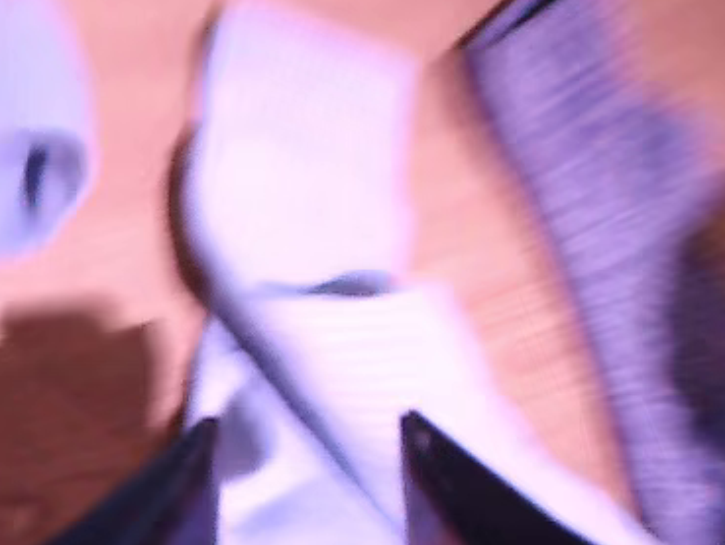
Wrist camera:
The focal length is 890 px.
The white socks at pixel (305, 278): more than 51 cm from the lens or not? True or false?

false

Is the camera closer to the point at (189, 449) than to the point at (219, 158)? True or false?

true

So is the point at (521, 54) further from the camera than 10 cm, would you say? True or false?

true

Find the distance between the point at (523, 463) and the camera.

24.5 cm

how far between the point at (278, 280) and the white socks at pixel (305, 278)

0.9 cm

Give me the depth of the point at (211, 152).

22.8 cm

Distance from camera to the point at (262, 435): does it exceed 10 cm? True or false?

true

